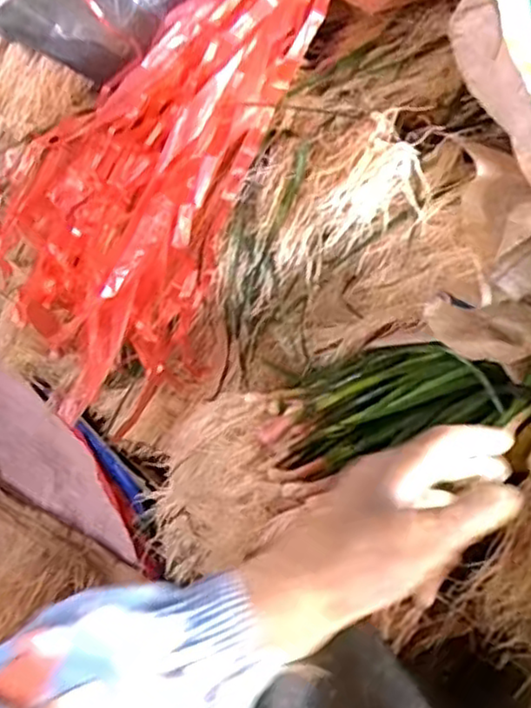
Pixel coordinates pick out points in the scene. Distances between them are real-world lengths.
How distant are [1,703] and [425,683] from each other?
0.31m

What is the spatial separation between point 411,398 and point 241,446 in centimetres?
13.3

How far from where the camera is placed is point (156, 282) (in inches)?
25.07

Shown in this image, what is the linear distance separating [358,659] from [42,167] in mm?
542

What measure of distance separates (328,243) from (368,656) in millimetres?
288

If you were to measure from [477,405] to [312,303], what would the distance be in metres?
0.17

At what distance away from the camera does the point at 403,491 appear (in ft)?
1.10

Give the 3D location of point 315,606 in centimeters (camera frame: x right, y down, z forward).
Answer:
(2.2, 11.0, 30.6)

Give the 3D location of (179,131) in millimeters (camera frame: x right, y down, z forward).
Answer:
(-72, -186, 567)

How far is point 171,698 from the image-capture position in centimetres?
29.6

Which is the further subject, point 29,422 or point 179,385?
point 29,422

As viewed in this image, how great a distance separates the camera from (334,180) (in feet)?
1.69

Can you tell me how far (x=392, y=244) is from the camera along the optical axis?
1.756ft

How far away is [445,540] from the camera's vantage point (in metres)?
0.32

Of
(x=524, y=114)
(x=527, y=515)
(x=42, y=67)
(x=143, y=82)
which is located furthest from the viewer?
(x=42, y=67)

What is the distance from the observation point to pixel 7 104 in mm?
689

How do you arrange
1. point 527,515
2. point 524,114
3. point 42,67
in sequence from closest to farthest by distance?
point 527,515 < point 524,114 < point 42,67

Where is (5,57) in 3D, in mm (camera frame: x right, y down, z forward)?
(-254, -290, 667)

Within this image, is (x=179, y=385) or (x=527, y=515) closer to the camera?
(x=527, y=515)

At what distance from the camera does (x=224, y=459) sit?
0.54 metres

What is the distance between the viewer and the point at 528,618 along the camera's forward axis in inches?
16.47

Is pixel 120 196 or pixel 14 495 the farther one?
pixel 14 495

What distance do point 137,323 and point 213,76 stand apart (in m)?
0.24
